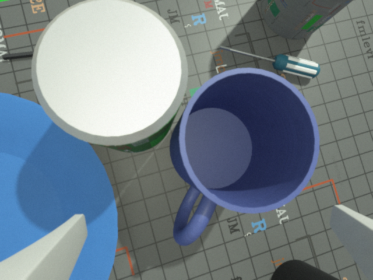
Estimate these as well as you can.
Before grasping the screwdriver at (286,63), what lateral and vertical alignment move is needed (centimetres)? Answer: right 8.8 centimetres / up 6.6 centimetres
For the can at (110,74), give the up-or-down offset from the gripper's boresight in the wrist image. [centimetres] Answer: up 6.2 centimetres
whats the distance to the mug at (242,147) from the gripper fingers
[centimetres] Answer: 13.1 centimetres
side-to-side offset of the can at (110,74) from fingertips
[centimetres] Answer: left 4.5 centimetres
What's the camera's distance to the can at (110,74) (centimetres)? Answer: 11.4 centimetres
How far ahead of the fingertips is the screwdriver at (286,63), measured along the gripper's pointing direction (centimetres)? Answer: 14.7 centimetres
